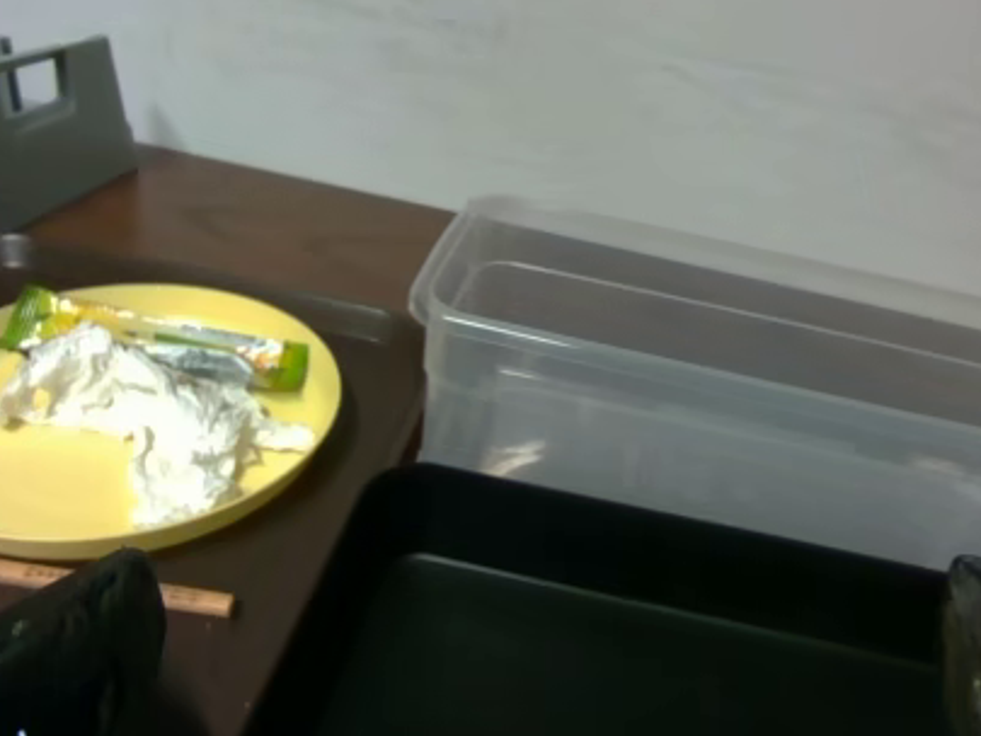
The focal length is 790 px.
Q: how far to the plate at 20,492 from the fingertips
(in millimetres)
A: Distance is 297 mm.
